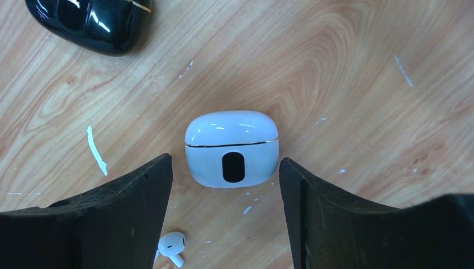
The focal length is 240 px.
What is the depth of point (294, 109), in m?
0.15
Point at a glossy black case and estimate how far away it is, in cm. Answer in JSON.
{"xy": [103, 24], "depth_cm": 11.1}
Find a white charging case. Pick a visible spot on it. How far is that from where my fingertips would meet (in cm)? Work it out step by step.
Where the fingertips would meet: pixel (224, 162), depth ≈ 14.9 cm
White charging case: pixel (231, 138), depth ≈ 12.8 cm
Forward = object depth − fingertip depth = 12.8 − 14.9 = -2.1 cm
Right of the fingertips ≈ 0.4 cm
Down from the fingertips ≈ -1.5 cm
Distance = √(forward² + right² + down²) = √((-2.1)² + 0.4² + (-1.5)²) = 2.6 cm
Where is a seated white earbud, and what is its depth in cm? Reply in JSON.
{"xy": [171, 243], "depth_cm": 16.3}
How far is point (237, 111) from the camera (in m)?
0.14
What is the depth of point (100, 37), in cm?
11.4
